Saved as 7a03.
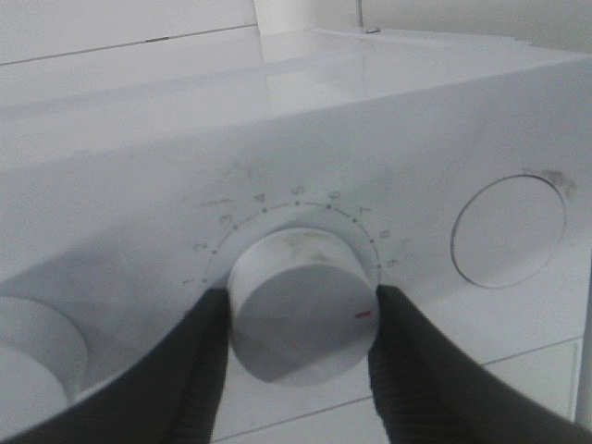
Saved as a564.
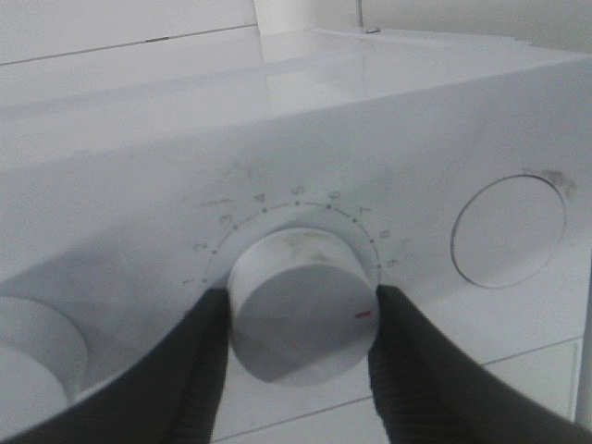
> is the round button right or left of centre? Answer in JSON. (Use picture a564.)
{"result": "right"}
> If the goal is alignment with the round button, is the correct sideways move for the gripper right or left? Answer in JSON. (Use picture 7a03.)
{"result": "right"}
